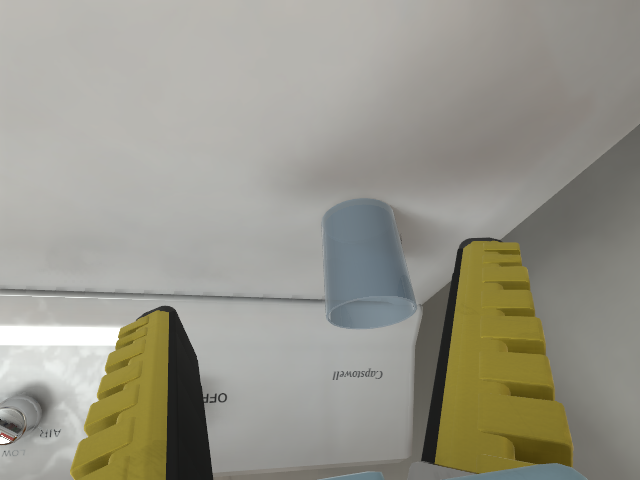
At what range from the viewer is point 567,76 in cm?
17.9

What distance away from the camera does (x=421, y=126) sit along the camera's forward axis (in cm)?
20.0

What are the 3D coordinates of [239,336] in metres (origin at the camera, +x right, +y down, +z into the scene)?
(-0.089, 0.107, 0.392)

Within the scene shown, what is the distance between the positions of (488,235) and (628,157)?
0.339 metres

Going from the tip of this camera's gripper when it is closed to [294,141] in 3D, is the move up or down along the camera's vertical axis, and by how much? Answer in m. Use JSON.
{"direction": "up", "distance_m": 0.082}

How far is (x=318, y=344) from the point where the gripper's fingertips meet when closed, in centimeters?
29.3

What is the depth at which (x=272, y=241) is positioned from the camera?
29.2 centimetres

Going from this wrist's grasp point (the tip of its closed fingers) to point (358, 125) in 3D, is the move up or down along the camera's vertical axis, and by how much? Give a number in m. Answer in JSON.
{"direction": "up", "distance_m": 0.089}

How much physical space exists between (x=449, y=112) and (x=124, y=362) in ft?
0.620

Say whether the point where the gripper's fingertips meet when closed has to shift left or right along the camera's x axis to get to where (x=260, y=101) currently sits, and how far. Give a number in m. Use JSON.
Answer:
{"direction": "left", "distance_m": 0.030}

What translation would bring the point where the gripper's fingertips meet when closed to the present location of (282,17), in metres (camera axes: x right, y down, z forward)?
(-0.015, -0.118, 0.009)

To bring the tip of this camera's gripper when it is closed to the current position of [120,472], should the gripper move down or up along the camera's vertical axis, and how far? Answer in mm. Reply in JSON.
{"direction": "down", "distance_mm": 20}

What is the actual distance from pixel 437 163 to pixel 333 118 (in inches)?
3.07

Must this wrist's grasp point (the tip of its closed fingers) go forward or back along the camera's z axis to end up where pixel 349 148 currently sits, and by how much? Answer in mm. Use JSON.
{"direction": "forward", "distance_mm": 73}

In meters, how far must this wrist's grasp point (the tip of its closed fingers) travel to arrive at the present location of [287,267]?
0.196

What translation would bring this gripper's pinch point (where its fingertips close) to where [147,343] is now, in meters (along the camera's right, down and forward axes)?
(-0.055, 0.008, -0.025)

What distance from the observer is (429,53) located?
164mm

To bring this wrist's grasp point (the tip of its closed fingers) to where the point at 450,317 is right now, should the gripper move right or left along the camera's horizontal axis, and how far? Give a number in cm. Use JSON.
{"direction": "right", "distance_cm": 3.4}

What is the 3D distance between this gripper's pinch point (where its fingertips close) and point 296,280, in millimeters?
220

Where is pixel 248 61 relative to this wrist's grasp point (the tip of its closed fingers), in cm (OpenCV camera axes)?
(-3.2, -10.7, 2.4)
